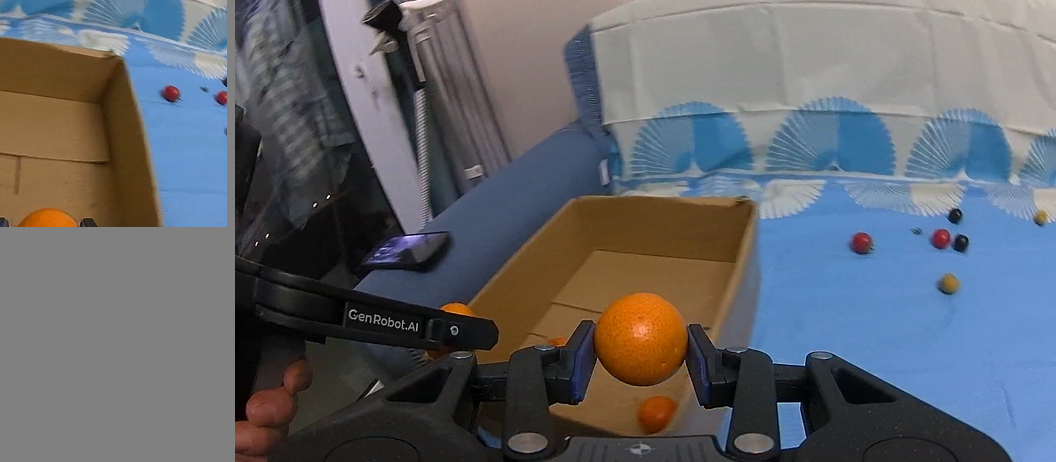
i need the depth for the cardboard box seen at (137,135)
Answer in a sentence. Answer: The estimated depth of the cardboard box seen at (137,135) from the camera is 15.5 inches.
Please tell me the depth of the spot at (200,189) as seen from the camera. Answer in a sentence. Answer: The camera is separated from the spot at (200,189) by 20.2 inches.
Let me know the depth of the spot at (17,76). Answer in a sentence. Answer: The spot at (17,76) has a depth from the camera of 19.4 inches.
Which sits in front relative to the camera, the spot at (112,38) or the spot at (111,150)? Answer in a sentence. Answer: In the comparison between the spot at (112,38) and the spot at (111,150), the closer to the camera is the spot at (111,150).
Which has more distance from the camera: the spot at (118,42) or the spot at (93,140)? Answer in a sentence. Answer: Checking the spot at (93,140) against the spot at (118,42), the farther from the camera turns out to be the spot at (118,42).
Depth reading at the spot at (40,131)? Answer in a sentence. Answer: The distance between the lens and the spot at (40,131) is 18.5 inches.
